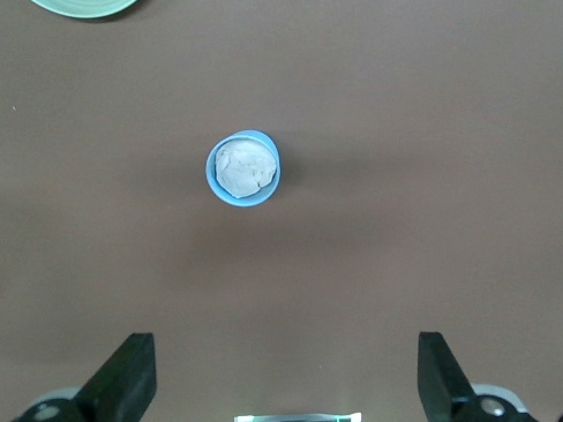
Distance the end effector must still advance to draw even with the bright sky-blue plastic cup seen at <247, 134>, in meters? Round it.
0.35 meters

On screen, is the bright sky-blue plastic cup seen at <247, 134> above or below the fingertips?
Above

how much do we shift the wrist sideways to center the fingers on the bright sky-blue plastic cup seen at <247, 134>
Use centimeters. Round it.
Left: 7 centimeters

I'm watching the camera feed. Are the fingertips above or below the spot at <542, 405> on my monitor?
Above

